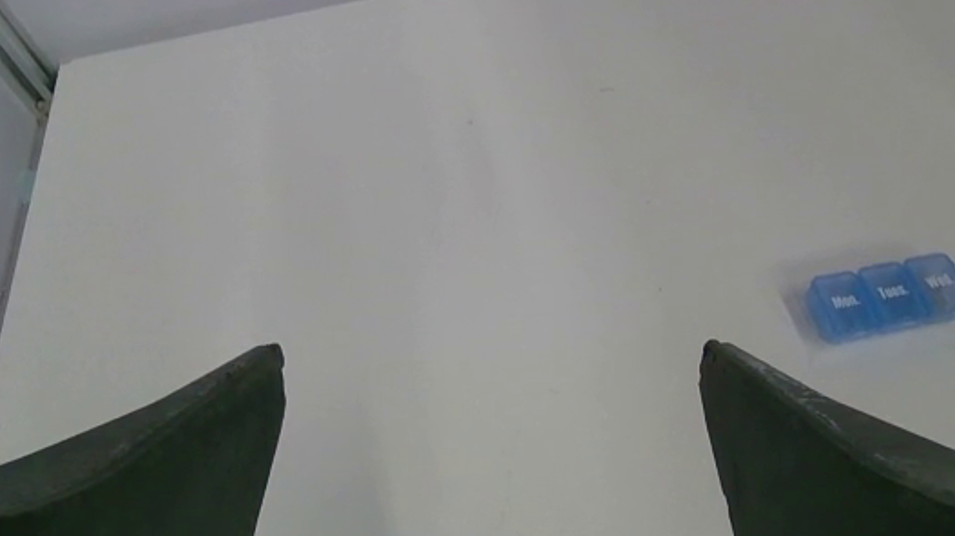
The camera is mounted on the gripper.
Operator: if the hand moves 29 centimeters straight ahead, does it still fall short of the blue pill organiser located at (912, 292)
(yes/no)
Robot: no
